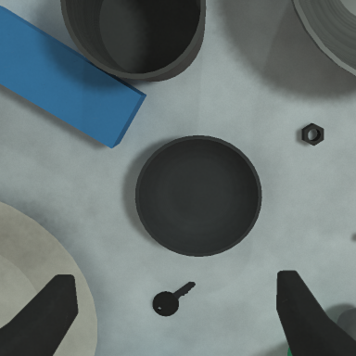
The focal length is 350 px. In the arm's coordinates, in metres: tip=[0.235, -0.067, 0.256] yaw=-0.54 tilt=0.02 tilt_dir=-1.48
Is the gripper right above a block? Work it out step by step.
Block: pixel (51, 74)
Where the gripper would land: (191, 164)
Offset right in the picture ~ -0.100 m
Offset up in the picture ~ 0.074 m
Picture right, in the arm's axes = (cos(yaw), sin(yaw)) = (cos(-0.54), sin(-0.54)) = (0.858, -0.514)
Picture up, in the arm's axes = (-sin(yaw), cos(yaw)) = (0.514, 0.858)
Move = offset right * picture right + offset up * picture up = -0.100 * (0.858, -0.514) + 0.074 * (0.514, 0.858) = (-0.048, 0.115) m
Goal = tip + move = (0.235, -0.067) + (-0.048, 0.115) = (0.187, 0.048) m
Length of the move = sqrt((-0.048)**2 + 0.115**2) = 0.125 m
Lined up (within 0.02 m)? 0.125 >= 0.02, so no
